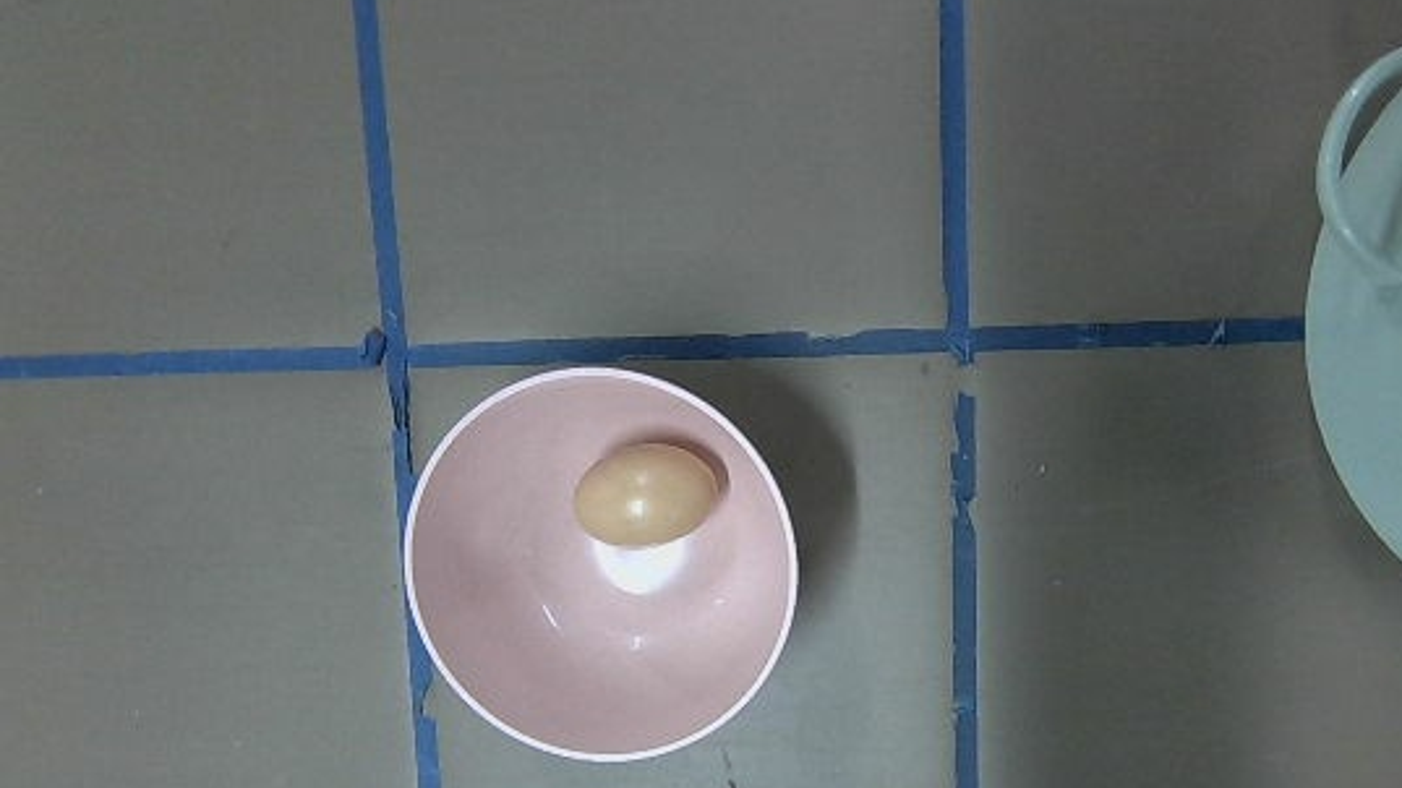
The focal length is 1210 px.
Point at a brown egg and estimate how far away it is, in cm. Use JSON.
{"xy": [646, 494], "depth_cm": 48.3}
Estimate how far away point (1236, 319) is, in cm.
48.8
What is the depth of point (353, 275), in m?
0.510
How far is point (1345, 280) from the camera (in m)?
0.421
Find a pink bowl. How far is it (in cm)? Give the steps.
Pixel: (601, 674)
Edges: (601, 369), (601, 760)
Size in the image = 760 - 369 = 391 px
Physical size ≈ 14.9 cm
Distance = focal length × physical size / size in the image = 1210 × 14.9 / 391 = 46.1 cm
